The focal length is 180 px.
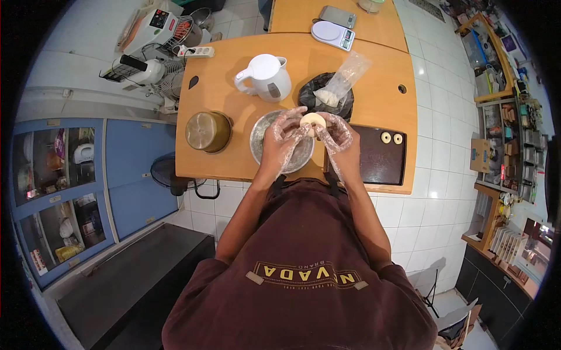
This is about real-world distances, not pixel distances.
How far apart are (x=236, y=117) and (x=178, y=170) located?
0.420 m

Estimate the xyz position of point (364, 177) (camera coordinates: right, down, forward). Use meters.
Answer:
(0.347, -0.018, 0.723)

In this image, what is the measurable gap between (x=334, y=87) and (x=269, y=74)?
0.839 feet

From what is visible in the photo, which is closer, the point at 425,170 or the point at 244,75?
the point at 244,75

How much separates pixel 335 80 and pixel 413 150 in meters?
0.473

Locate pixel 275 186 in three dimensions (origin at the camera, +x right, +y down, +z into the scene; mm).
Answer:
(-27, 16, 575)

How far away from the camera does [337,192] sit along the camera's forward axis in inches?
18.88

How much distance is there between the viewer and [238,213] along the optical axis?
0.373 metres

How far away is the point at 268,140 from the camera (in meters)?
0.339

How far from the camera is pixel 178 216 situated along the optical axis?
1572 mm

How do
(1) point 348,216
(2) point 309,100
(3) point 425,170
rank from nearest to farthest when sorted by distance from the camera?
(1) point 348,216, (2) point 309,100, (3) point 425,170

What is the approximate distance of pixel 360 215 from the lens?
1.166 feet

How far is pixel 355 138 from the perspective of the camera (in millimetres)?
318

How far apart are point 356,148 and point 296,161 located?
403mm

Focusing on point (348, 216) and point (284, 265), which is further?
point (348, 216)

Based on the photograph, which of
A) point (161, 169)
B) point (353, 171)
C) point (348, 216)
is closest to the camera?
point (353, 171)

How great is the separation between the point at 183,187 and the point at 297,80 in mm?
1155

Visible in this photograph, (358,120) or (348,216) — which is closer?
(348,216)

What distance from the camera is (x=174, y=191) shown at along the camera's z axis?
1.296 m

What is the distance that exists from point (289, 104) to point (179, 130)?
0.561 metres

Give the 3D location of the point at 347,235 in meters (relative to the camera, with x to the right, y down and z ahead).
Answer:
(0.139, 0.119, 0.367)

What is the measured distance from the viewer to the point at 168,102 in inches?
50.39

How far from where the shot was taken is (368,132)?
2.237 feet
